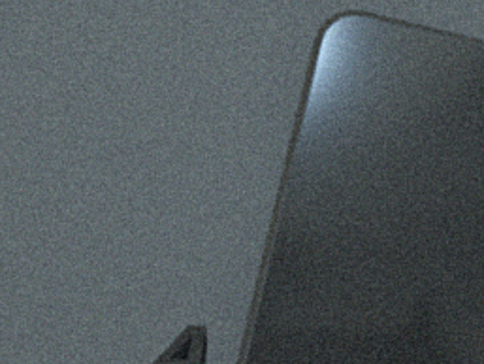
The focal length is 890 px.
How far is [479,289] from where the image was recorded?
21.3cm

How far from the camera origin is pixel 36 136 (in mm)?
225

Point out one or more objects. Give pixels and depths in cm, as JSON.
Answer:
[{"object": "phone", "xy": [396, 297], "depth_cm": 21.2}]

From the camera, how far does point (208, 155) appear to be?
0.22 m

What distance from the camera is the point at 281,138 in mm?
224

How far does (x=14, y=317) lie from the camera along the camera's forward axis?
220 millimetres

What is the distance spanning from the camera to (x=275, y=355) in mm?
211
